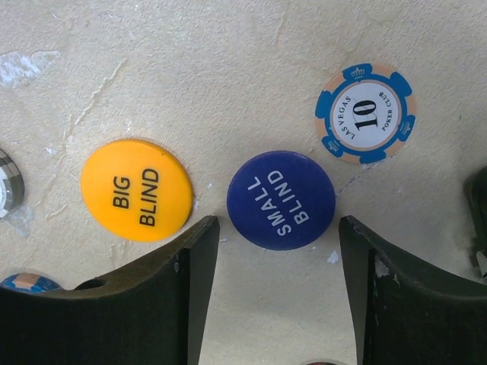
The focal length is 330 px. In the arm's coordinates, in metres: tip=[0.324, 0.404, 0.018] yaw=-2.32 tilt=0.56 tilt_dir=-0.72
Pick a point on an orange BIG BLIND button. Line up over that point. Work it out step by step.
Orange BIG BLIND button: at (135, 185)
Spot straight below the gripper: (278, 221)
Gap right in the image ≈ -0.062 m
Gap up in the image ≈ 0.018 m
Image right, in the arm's axes = (cos(yaw), sin(yaw)) = (cos(-2.32), sin(-2.32)) = (-0.681, -0.732)
Image up, in the arm's axes = (-sin(yaw), cos(yaw)) = (0.732, -0.681)
Move = gap right * image right + gap up * image up = -0.062 * (-0.681, -0.732) + 0.018 * (0.732, -0.681) = (0.055, 0.033) m
Target = tip + move = (0.324, 0.404) + (0.055, 0.033) = (0.379, 0.437) m
Length of the move = sqrt(0.055^2 + 0.033^2) = 0.064 m
Already lined up (within 0.02 m)? 0.064 >= 0.02, so no
